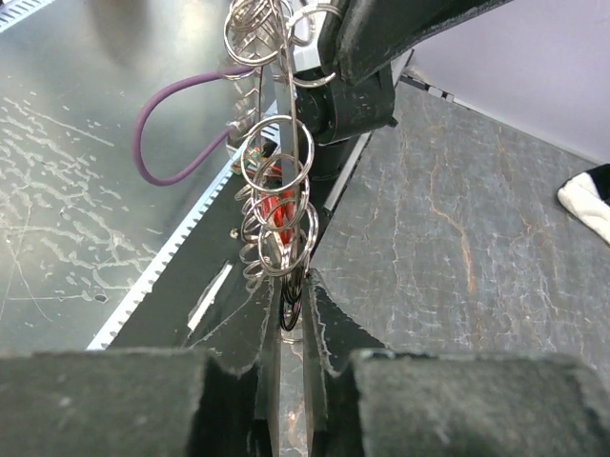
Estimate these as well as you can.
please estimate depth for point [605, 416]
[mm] 31
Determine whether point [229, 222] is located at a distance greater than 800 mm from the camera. no
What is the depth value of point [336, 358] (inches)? 2.8
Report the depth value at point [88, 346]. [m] 0.331
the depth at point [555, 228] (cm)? 50.4
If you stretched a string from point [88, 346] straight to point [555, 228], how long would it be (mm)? 521
